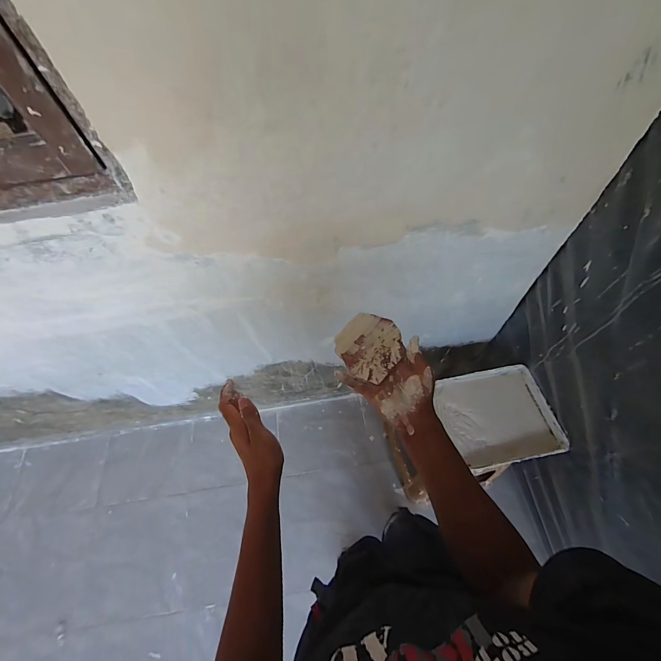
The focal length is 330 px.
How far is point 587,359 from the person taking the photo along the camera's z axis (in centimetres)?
78.3

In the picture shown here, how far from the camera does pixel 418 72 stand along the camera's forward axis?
1.516 ft

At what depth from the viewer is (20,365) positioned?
3.157ft

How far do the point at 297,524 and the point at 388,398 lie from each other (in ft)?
3.423

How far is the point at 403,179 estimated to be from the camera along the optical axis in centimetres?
59.5

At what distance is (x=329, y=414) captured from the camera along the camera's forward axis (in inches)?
58.36

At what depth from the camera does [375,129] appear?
52.0 cm

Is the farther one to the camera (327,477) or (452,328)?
(327,477)

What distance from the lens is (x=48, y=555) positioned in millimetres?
1306

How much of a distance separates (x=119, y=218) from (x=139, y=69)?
244 mm

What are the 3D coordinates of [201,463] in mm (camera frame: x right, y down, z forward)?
(-550, 567, 1413)

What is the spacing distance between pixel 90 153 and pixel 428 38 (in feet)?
1.699

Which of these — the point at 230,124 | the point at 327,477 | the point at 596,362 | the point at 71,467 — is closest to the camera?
the point at 230,124

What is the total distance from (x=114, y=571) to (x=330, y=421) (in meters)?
0.994

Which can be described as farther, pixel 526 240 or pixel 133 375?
pixel 133 375

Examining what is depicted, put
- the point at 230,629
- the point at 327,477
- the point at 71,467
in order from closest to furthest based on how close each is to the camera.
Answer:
the point at 230,629, the point at 327,477, the point at 71,467

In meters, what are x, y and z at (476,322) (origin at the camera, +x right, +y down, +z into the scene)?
(0.473, -0.027, 1.072)

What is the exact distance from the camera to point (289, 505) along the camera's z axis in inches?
51.32

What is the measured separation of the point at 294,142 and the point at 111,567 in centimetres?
162.2

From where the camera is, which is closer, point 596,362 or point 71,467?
point 596,362

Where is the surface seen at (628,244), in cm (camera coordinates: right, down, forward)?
(56.9, -16.4, 63.2)

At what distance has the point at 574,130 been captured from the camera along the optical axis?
0.562 m

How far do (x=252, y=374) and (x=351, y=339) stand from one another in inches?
30.44
